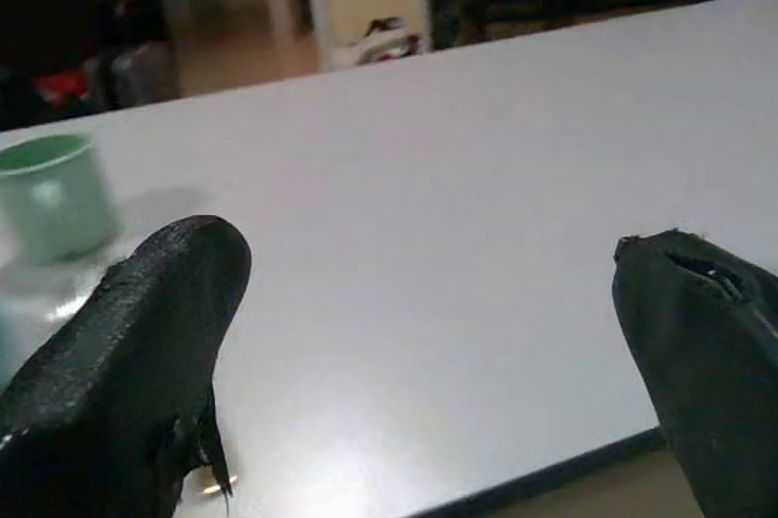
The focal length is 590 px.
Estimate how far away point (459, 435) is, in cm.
24.3
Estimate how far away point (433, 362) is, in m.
0.278
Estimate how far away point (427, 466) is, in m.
0.231
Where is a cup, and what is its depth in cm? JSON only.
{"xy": [51, 194], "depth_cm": 36.1}
